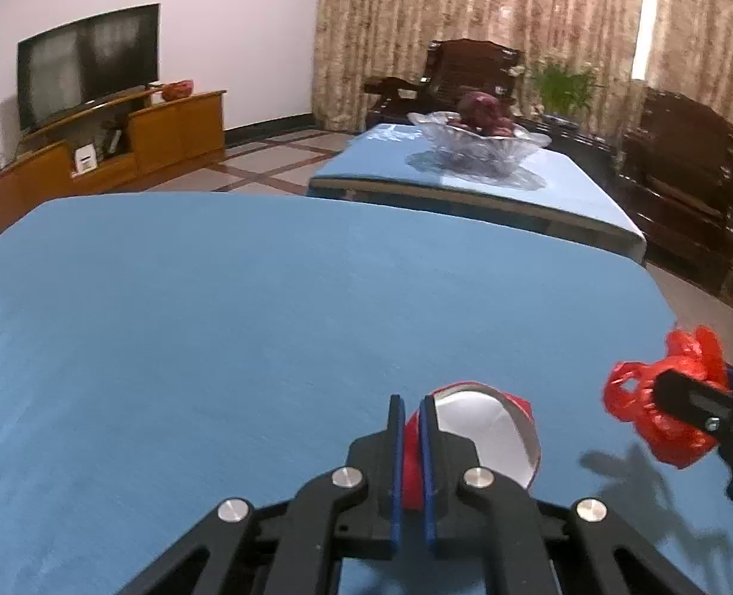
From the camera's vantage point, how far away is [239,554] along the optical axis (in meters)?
0.054

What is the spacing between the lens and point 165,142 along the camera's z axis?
2218 mm

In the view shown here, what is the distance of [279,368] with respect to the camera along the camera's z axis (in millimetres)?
240

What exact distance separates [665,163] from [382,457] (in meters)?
2.528

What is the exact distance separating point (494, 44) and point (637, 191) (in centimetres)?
156.3

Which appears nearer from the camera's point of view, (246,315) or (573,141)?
(246,315)

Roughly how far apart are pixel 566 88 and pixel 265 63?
106.67 inches

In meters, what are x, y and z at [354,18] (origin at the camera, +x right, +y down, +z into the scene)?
(-0.211, -2.733, 2.798)

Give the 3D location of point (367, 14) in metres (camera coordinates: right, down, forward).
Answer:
(-0.086, -2.691, 2.698)

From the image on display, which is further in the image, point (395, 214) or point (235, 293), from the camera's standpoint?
point (395, 214)

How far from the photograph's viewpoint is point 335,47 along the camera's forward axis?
3091mm

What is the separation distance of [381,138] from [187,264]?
64.1cm

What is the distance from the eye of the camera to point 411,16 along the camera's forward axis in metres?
2.477

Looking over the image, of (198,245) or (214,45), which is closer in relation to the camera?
(198,245)

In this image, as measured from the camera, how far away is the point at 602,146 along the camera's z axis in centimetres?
160.1

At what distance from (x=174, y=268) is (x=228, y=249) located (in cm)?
6.3

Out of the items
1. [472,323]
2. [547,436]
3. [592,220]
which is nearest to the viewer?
[547,436]

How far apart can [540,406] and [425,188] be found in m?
0.415

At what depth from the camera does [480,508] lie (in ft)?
0.219

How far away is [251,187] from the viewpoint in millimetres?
2067

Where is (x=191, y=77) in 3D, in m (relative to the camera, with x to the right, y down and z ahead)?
(-1.515, -1.837, 2.397)

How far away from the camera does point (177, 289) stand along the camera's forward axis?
1.035 ft

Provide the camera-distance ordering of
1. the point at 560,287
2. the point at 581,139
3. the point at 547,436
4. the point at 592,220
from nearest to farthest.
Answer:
the point at 547,436 → the point at 560,287 → the point at 592,220 → the point at 581,139
